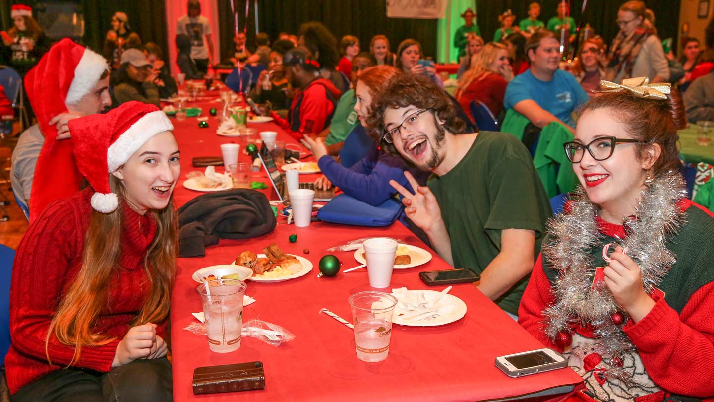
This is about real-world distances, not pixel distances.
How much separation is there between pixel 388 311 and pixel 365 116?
6.01 ft

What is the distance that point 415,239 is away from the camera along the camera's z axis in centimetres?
214

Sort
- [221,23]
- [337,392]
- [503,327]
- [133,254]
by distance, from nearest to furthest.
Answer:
[337,392], [503,327], [133,254], [221,23]

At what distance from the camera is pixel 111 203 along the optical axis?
162cm

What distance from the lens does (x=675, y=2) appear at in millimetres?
15109

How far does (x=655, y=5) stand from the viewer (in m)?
15.1

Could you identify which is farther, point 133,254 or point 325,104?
point 325,104

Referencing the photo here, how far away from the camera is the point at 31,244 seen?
1.53 meters

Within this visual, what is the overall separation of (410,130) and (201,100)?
17.0 ft

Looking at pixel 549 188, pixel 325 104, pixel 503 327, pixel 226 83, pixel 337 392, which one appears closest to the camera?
pixel 337 392

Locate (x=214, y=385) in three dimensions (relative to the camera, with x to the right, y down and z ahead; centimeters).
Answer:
(-28, 36, 116)

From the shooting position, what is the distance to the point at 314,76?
4.93m

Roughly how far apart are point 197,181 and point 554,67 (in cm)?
290

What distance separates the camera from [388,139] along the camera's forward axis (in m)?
2.25

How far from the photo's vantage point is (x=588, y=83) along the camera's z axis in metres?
6.91

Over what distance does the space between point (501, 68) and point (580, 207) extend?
4432 millimetres

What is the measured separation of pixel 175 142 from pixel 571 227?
1.17 metres

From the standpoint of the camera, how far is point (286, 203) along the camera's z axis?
257cm

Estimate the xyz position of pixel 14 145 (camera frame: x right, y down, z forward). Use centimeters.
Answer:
(-424, -69, 731)

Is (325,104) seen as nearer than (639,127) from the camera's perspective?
No

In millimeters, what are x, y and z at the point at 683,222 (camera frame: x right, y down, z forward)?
(800, 52, 1450)

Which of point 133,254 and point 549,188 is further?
point 549,188

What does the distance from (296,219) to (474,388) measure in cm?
125
